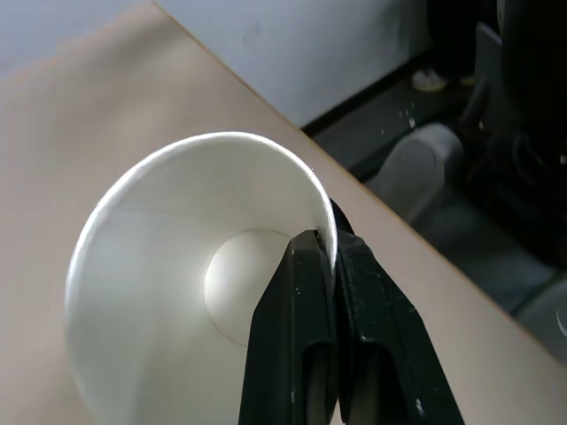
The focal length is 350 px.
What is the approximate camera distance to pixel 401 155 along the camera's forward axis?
0.451 metres

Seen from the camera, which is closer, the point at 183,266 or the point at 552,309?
the point at 183,266

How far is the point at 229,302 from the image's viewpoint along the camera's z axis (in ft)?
0.456

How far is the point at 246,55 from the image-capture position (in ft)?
2.885

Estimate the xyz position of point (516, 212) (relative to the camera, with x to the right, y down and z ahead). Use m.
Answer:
(0.259, -0.001, 0.385)

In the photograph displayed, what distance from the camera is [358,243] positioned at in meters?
0.077

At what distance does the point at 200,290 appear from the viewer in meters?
0.140

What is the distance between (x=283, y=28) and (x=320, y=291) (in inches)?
37.14

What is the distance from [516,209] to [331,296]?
401mm

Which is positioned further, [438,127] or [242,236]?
[438,127]

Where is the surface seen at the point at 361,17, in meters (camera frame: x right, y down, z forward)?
(0.220, -0.554, 0.972)

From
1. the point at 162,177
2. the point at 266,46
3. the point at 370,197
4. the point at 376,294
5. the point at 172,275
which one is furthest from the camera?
the point at 266,46

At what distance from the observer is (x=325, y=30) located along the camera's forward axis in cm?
94.2

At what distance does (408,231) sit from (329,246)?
0.675 ft

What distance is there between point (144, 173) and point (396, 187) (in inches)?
16.26

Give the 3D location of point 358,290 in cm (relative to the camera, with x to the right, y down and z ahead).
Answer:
(1.4, 1.4, 6.6)

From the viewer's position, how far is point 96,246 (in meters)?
0.092

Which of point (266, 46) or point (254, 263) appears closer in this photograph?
point (254, 263)

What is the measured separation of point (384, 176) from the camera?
1.566 ft

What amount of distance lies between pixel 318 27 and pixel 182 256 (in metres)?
0.952

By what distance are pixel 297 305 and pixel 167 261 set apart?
0.075m

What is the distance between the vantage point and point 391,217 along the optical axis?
0.273 meters

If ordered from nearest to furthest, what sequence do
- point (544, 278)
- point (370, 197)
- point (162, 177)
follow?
1. point (162, 177)
2. point (370, 197)
3. point (544, 278)
